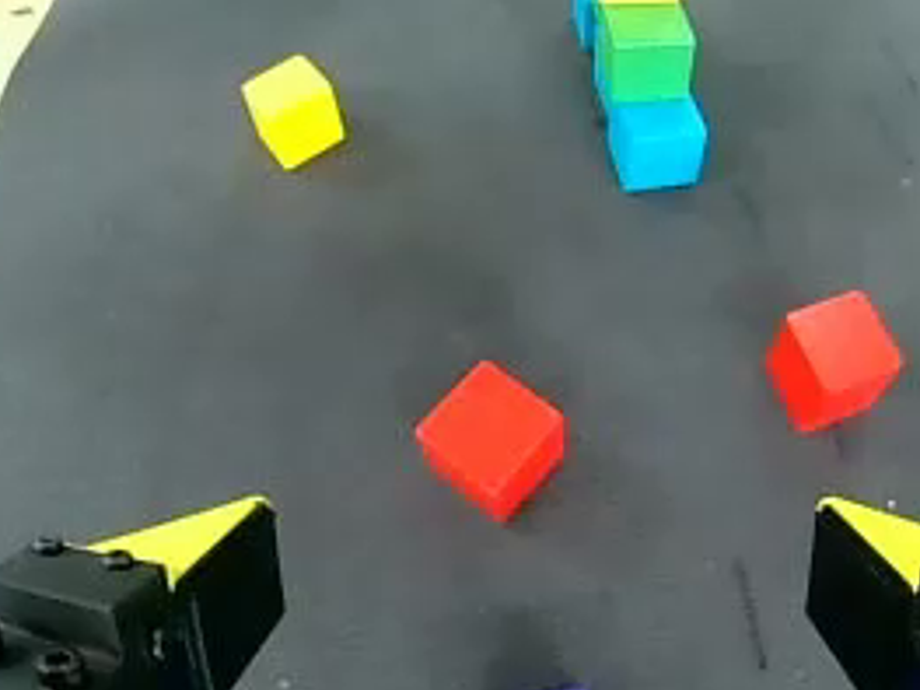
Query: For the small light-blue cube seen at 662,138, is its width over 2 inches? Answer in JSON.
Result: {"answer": false}
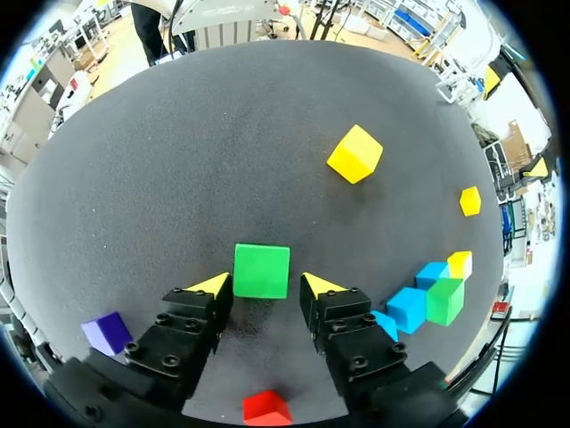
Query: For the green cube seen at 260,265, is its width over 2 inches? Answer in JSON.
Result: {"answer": false}
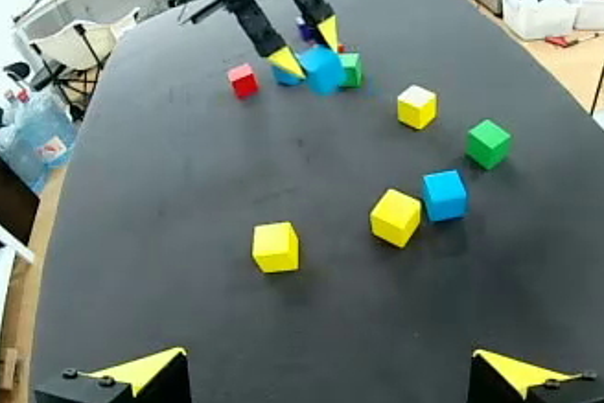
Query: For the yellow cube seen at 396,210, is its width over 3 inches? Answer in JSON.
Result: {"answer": false}
